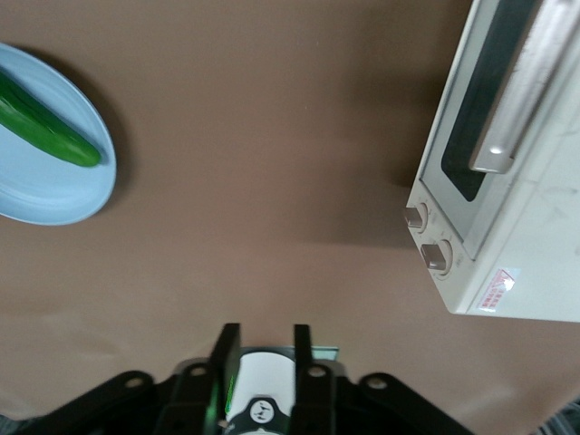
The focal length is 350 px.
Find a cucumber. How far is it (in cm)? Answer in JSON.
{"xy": [24, 117], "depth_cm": 37.7}
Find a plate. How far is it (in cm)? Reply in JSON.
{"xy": [45, 190], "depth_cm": 46.5}
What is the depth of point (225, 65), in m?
0.394
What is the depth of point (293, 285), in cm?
58.4
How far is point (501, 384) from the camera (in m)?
0.771
